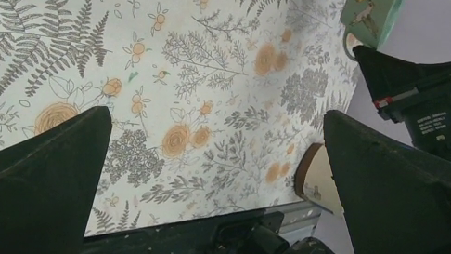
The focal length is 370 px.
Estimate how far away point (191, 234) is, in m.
0.50
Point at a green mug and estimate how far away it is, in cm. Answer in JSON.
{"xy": [371, 8], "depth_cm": 45.5}
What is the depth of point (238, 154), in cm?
52.7
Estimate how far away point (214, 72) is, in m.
0.44
